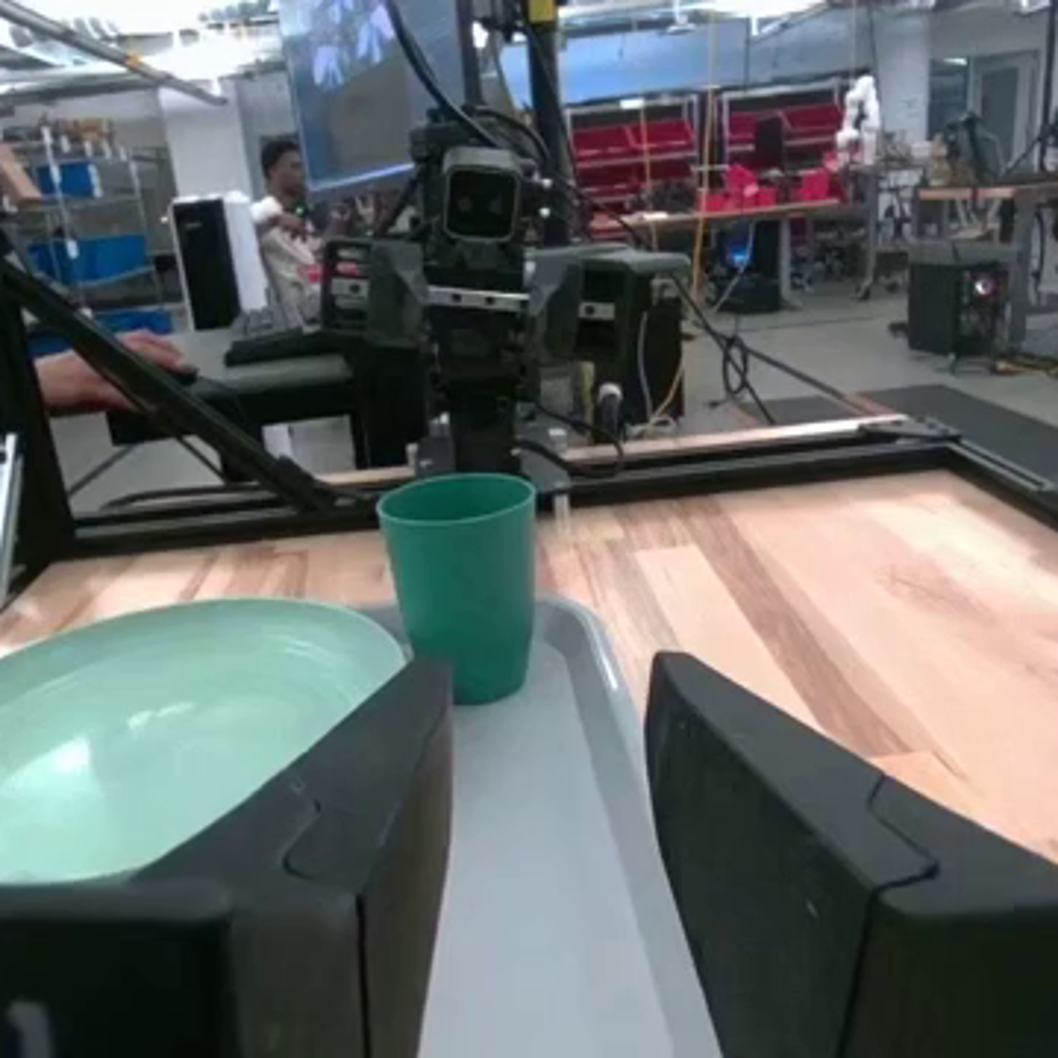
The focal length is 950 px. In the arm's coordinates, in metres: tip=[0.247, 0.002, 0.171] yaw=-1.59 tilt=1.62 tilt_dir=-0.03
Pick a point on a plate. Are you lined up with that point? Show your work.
Plate: at (92, 747)
Where the gripper would land if it went straight down: below the picture
Gap right in the picture ≈ -0.215 m
Gap up in the picture ≈ 0.324 m
Picture right, in the arm's axes = (cos(yaw), sin(yaw)) = (cos(-1.59), sin(-1.59)) = (-0.019, -1.000)
Picture up, in the arm's axes = (-sin(yaw), cos(yaw)) = (1.000, -0.019)
Move = gap right × picture right + gap up × picture up = -0.215 × (-0.019, -1.000) + 0.324 × (1.000, -0.019) = (0.328, 0.209) m
Goal = tip + move = (0.247, 0.002) + (0.328, 0.209) = (0.575, 0.211) m
Length of the move = √(0.328² + 0.209²) = 0.389 m
Lined up (within 0.02 m)? 0.389 ≥ 0.02, so no
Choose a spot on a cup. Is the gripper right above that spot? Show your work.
Cup: at (480, 601)
Where the gripper would land if it went straight down: below the picture
Gap right in the picture ≈ -0.013 m
Gap up in the picture ≈ 0.324 m
Picture right, in the arm's axes = (cos(yaw), sin(yaw)) = (cos(-1.59), sin(-1.59)) = (-0.019, -1.000)
Picture up, in the arm's axes = (-sin(yaw), cos(yaw)) = (1.000, -0.019)
Move = gap right × picture right + gap up × picture up = -0.013 × (-0.019, -1.000) + 0.324 × (1.000, -0.019) = (0.324, 0.007) m
Goal = tip + move = (0.247, 0.002) + (0.324, 0.007) = (0.571, 0.009) m
Length of the move = √(0.324² + 0.007²) = 0.324 m
Lined up (within 0.02 m)? 0.324 ≥ 0.02, so no
